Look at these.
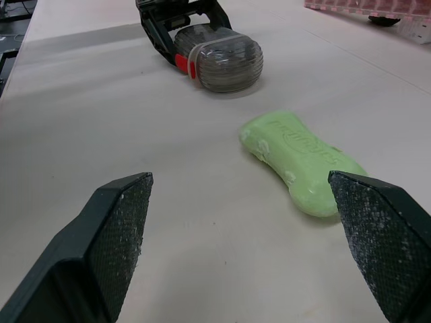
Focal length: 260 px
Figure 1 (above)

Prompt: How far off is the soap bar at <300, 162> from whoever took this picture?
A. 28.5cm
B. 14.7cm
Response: B.

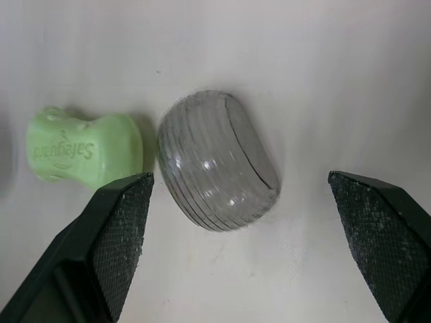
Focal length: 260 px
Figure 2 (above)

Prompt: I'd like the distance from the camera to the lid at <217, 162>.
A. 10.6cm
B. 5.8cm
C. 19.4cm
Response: A.

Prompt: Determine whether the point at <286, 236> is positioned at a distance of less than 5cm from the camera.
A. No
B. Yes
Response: A.

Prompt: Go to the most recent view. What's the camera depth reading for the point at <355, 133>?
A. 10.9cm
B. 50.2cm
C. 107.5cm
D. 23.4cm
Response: A.

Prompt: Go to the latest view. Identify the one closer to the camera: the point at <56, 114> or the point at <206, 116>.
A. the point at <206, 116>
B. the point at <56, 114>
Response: A.

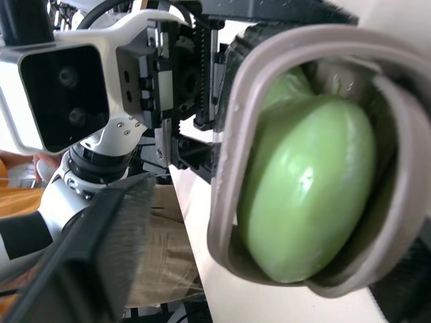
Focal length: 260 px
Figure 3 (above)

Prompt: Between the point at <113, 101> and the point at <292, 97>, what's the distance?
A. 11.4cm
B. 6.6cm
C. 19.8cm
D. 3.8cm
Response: A.

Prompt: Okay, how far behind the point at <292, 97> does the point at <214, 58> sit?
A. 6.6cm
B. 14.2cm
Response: A.

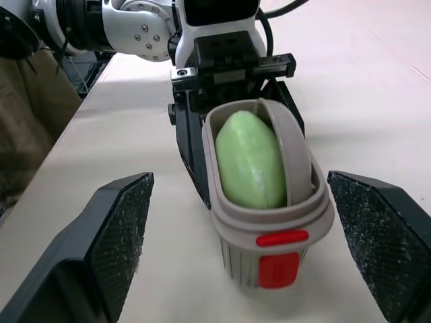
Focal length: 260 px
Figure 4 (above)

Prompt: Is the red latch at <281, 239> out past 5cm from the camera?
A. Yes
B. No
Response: A.

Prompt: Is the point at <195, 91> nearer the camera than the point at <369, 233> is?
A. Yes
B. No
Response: B.

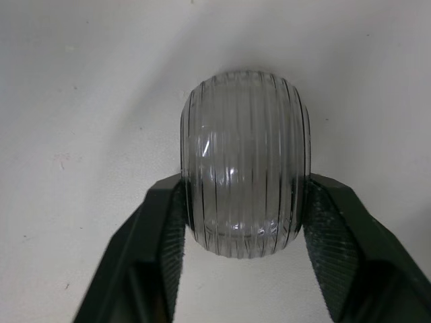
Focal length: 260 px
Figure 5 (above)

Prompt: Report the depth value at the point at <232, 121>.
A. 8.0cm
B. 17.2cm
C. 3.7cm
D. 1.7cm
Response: A.

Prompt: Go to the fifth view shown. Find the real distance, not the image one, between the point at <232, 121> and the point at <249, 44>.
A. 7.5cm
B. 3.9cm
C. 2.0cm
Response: B.

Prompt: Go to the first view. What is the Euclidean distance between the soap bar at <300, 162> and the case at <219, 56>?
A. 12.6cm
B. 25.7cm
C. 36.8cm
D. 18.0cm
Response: A.

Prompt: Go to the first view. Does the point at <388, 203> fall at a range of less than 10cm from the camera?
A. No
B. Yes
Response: B.

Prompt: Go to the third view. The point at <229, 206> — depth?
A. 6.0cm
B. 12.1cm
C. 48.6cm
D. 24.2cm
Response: A.

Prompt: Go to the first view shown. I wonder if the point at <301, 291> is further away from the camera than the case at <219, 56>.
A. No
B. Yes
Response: A.

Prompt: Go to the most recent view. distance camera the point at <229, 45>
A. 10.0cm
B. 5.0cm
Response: A.

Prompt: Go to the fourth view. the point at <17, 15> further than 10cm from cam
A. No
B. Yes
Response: B.

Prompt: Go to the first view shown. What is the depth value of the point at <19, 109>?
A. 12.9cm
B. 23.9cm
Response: B.

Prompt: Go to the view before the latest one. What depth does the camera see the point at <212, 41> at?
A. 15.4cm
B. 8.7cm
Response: A.

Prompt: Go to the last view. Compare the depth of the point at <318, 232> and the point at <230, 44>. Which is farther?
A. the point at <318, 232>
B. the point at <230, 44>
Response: B.

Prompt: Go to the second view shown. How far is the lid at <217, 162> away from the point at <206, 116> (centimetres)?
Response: 2.0cm.

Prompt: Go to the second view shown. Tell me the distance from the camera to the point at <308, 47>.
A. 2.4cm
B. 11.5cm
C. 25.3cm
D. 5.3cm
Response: B.

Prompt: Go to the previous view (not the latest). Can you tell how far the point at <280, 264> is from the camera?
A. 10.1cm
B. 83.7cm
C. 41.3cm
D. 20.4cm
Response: A.

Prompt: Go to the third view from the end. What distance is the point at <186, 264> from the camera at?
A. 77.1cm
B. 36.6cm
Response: A.

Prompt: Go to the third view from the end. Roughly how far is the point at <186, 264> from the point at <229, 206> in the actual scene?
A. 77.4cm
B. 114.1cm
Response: A.

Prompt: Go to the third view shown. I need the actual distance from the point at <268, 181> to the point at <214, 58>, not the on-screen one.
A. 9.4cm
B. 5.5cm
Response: A.

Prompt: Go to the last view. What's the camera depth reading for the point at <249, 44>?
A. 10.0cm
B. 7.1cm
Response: A.

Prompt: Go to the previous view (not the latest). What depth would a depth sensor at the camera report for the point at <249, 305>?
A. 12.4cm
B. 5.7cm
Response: A.

